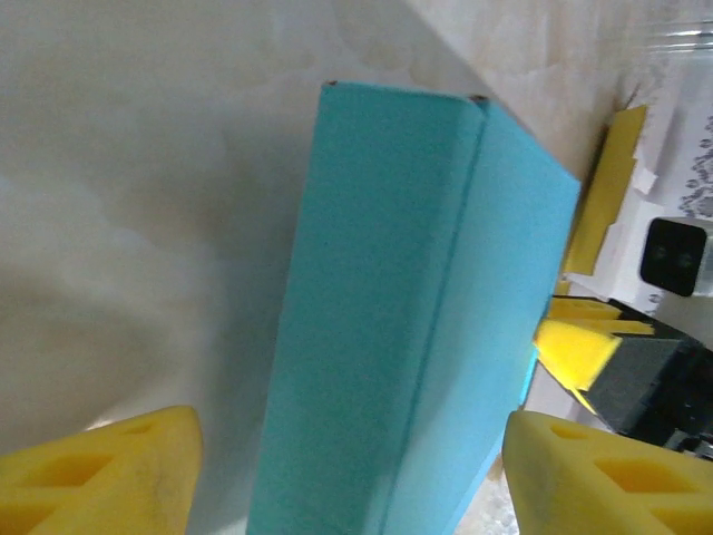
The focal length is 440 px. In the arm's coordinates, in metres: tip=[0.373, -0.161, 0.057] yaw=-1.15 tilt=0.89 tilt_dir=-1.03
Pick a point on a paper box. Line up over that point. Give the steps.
Paper box: at (412, 334)
Where the gripper would land: (233, 362)
Error right in the picture ≈ -0.002 m
Error up in the picture ≈ 0.028 m
Picture right, in the arm's axes = (cos(yaw), sin(yaw)) = (cos(-1.15), sin(-1.15)) = (0.408, -0.913)
Picture up, in the arm's axes = (-sin(yaw), cos(yaw)) = (0.913, 0.408)
Move = error right × picture right + error up × picture up = -0.002 × (0.408, -0.913) + 0.028 × (0.913, 0.408) = (0.025, 0.013) m
New position = tip + move = (0.373, -0.161) + (0.025, 0.013) = (0.398, -0.148) m
Length of the move = √(0.025² + 0.013²) = 0.028 m
Lined up to begin with (within 0.02 m)? 0.028 ≥ 0.02, so no
